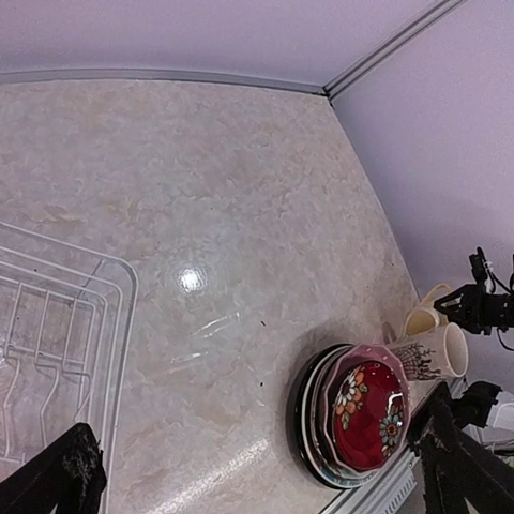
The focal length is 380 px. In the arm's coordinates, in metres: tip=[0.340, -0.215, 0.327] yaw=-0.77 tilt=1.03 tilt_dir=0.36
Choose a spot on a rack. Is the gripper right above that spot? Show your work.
Rack: at (20, 336)
Going straight down, the gripper lands at: (74, 419)
Offset right in the picture ≈ -0.065 m
Offset up in the picture ≈ 0.075 m
Picture right, in the arm's axes = (cos(yaw), sin(yaw)) = (cos(-0.77), sin(-0.77)) = (0.718, -0.696)
Picture up, in the arm's axes = (-sin(yaw), cos(yaw)) = (0.696, 0.718)
Move = offset right × picture right + offset up × picture up = -0.065 × (0.718, -0.696) + 0.075 × (0.696, 0.718) = (0.006, 0.099) m
Target = tip + move = (0.340, -0.215) + (0.006, 0.099) = (0.346, -0.116) m
Distance to move = √(0.006² + 0.099²) = 0.099 m
Lined up (within 0.02 m)? 0.099 ≥ 0.02, so no
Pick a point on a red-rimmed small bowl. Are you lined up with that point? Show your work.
Red-rimmed small bowl: at (353, 447)
Going straight down, the gripper lands at: (74, 419)
Offset right in the picture ≈ 0.347 m
Offset up in the picture ≈ -0.036 m
Picture right, in the arm's axes = (cos(yaw), sin(yaw)) = (cos(-0.77), sin(-0.77)) = (0.718, -0.696)
Picture up, in the arm's axes = (-sin(yaw), cos(yaw)) = (0.696, 0.718)
Move = offset right × picture right + offset up × picture up = 0.347 × (0.718, -0.696) + (-0.036) × (0.696, 0.718) = (0.224, -0.267) m
Target = tip + move = (0.340, -0.215) + (0.224, -0.267) = (0.564, -0.482) m
Distance to move = √(0.224² + (-0.267)²) = 0.349 m
Lined up (within 0.02 m)? 0.349 ≥ 0.02, so no
